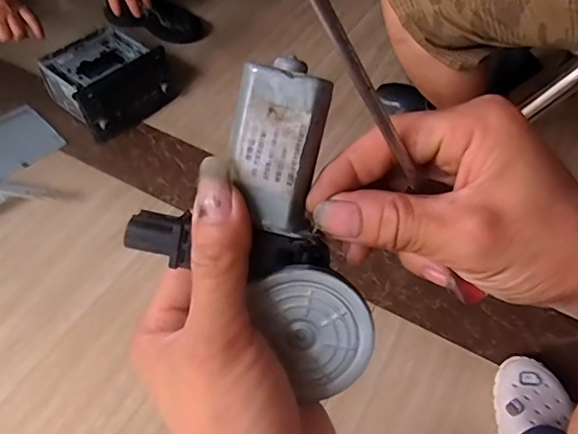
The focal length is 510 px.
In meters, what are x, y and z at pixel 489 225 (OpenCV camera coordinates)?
(0.077, 0.003, 0.190)

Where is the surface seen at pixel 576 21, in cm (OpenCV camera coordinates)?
(35.6, -24.2, 60.4)

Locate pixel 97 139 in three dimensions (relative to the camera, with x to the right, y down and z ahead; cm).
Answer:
(-39.8, -16.2, 109.9)

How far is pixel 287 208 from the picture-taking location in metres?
0.212

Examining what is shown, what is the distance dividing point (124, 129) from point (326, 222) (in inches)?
38.60

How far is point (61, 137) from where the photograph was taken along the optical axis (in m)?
1.100

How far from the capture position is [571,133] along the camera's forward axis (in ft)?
3.419

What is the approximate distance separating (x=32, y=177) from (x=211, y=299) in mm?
942

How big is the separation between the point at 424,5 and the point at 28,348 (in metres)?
0.781

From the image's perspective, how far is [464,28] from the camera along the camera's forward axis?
0.645 metres

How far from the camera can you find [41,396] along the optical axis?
2.612ft

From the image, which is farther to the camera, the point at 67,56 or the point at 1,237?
the point at 67,56

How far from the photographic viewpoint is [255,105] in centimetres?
20.3

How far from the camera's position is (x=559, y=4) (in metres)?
0.594

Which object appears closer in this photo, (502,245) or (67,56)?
(502,245)

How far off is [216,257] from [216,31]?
122.8 cm

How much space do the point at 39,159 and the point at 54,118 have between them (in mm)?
115

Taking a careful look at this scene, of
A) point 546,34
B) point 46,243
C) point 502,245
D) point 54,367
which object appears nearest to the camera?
point 502,245

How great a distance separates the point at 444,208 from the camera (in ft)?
0.655

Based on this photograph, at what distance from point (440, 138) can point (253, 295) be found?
0.342 ft

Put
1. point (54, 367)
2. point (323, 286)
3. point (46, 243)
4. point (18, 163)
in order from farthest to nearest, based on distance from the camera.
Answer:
point (18, 163)
point (46, 243)
point (54, 367)
point (323, 286)

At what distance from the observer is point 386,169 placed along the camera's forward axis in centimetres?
21.4

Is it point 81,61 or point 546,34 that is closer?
point 546,34
